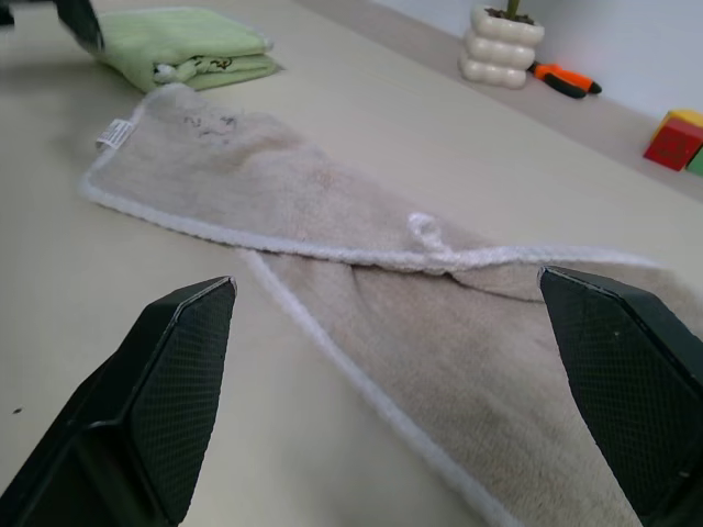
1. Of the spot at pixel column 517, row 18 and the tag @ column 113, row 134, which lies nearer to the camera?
the tag @ column 113, row 134
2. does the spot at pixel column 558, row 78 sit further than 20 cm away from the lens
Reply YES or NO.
YES
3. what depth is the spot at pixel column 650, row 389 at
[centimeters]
6.7 cm
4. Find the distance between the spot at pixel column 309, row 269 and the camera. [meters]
0.262 m
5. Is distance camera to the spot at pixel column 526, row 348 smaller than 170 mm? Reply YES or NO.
NO
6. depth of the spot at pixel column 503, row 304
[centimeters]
26.2 cm
